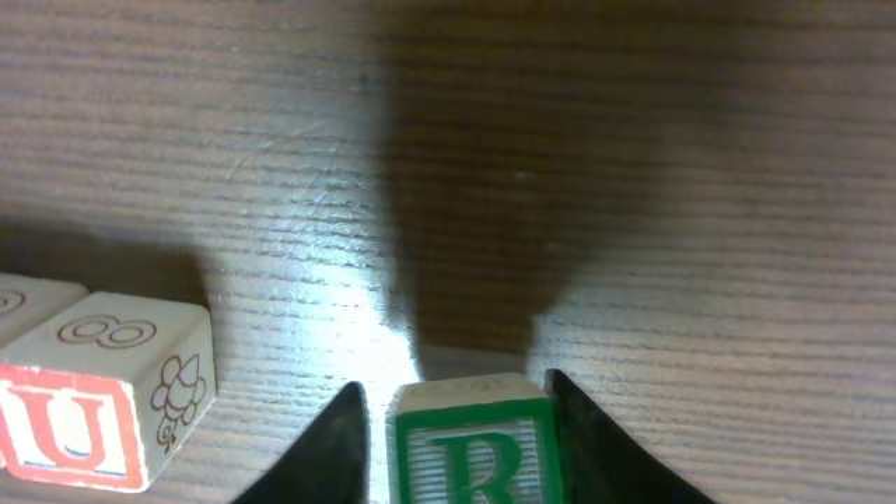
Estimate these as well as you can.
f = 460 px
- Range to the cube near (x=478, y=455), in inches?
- ~3.1 inches.
